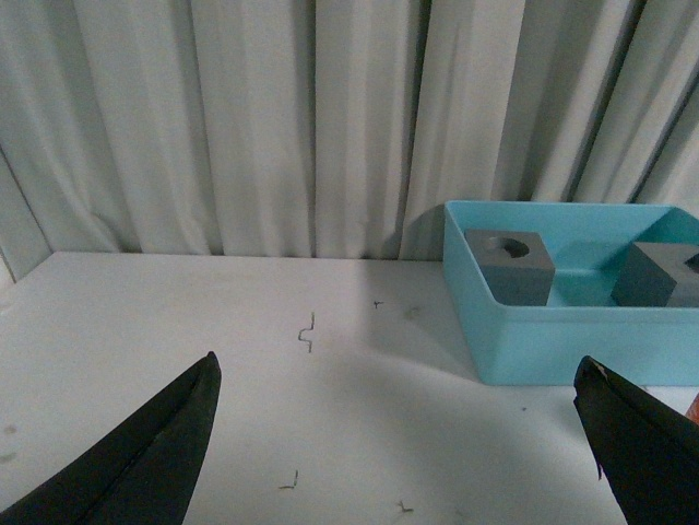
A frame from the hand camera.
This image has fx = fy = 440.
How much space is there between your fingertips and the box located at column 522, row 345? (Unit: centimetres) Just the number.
33.4
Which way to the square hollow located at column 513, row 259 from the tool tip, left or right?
right
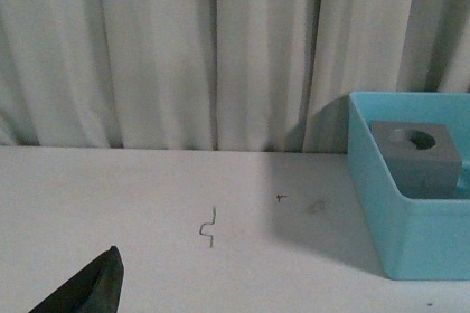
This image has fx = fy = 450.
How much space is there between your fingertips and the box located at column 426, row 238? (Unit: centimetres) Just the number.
33.2
